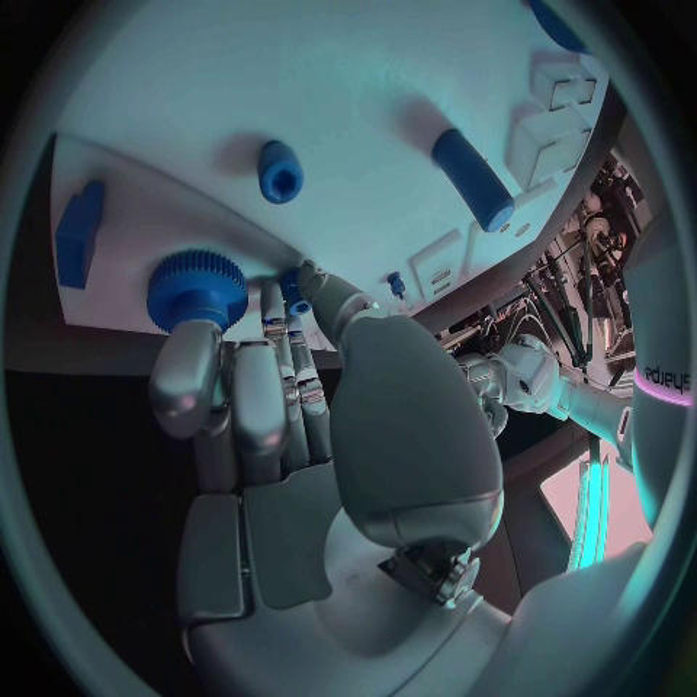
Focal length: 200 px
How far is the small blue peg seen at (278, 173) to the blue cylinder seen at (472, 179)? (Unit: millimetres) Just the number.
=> 69
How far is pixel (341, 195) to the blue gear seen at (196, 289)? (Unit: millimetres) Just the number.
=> 81
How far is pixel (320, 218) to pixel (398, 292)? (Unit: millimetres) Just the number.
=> 111
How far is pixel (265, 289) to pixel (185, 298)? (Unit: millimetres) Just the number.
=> 49
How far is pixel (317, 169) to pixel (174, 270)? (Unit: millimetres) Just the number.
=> 75
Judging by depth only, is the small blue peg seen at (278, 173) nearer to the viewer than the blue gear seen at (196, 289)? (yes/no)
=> yes
